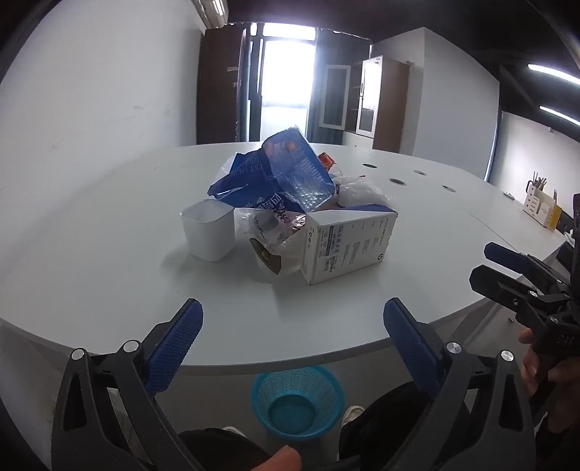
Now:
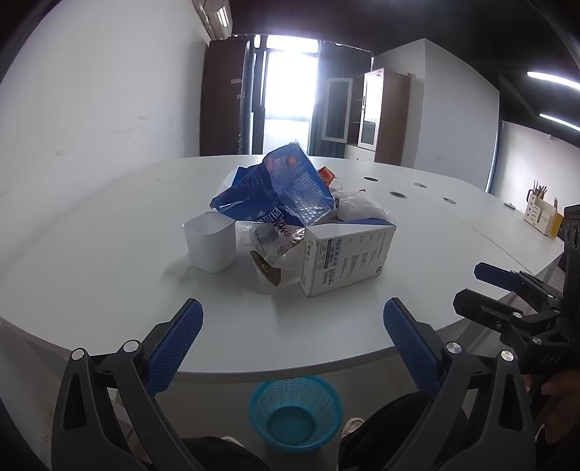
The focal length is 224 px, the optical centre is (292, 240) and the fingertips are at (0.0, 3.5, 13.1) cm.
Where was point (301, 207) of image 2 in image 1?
[301, 193]
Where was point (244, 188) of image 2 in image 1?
[243, 174]
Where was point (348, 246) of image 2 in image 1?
[350, 233]
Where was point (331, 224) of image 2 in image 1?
[332, 211]
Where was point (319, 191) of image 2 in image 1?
[320, 177]
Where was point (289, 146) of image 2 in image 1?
[288, 131]
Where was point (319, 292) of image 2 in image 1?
[320, 279]
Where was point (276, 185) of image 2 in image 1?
[275, 171]
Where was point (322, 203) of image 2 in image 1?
[323, 189]
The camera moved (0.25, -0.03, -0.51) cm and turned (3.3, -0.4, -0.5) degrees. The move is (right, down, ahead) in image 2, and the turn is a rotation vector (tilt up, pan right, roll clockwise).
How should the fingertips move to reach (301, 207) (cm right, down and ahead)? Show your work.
Match in image 1: (301, 193)
Lens distortion: small
Corrected for the turn = (301, 193) rotated by (-3.3, 0.4, 0.5) degrees = (303, 206)
Shift in x = 303 − 301 = 2 px, too small to triangulate
Depth by eye ≈ 25.5 cm
Right of the camera = (x − centre x) × depth / focal length = (301 − 292) × 25.5 / 224 = 1.0 cm
Down from the camera = (y − centre y) × depth / focal length = (207 − 240) × 25.5 / 224 = -3.8 cm
From the fingertips = (right, down, depth) − fingertips = (1.0, -3.8, 25.5) − (0.0, 3.5, 13.1) = (1.0, -7.3, 12.4) cm
Between the fingers? no
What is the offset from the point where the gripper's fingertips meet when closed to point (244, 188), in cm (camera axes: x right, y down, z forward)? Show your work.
Match in image 1: (243, 174)
Lens distortion: small
Corrected for the turn = (243, 174) rotated by (-3.3, 0.4, 0.5) degrees = (246, 187)
Shift in x = 246 − 244 = 2 px, too small to triangulate
Depth by eye ≈ 25.8 cm
Right of the camera ≈ -5.7 cm
Down from the camera ≈ -6.2 cm
From the fingertips = (right, down, depth) − fingertips = (-5.7, -6.2, 25.8) − (0.0, 3.5, 13.1) = (-5.7, -9.7, 12.7) cm
Between the fingers? no
